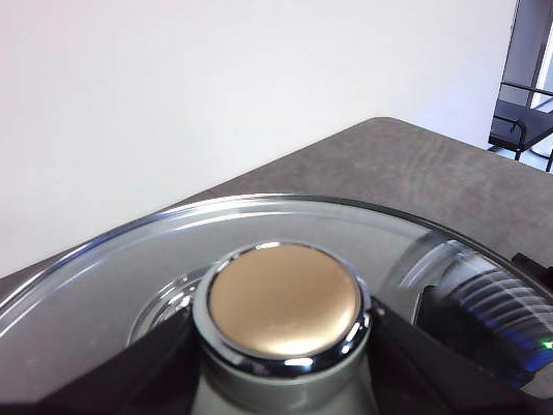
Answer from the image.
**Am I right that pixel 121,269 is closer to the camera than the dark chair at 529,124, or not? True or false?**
true

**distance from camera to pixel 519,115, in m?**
approximately 2.037 metres

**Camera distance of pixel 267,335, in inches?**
approximately 3.9 inches

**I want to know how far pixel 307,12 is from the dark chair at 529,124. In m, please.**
approximately 1.422 metres

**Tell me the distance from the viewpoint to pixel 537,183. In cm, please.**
approximately 93.4 centimetres

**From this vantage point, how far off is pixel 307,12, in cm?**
approximately 96.6 centimetres

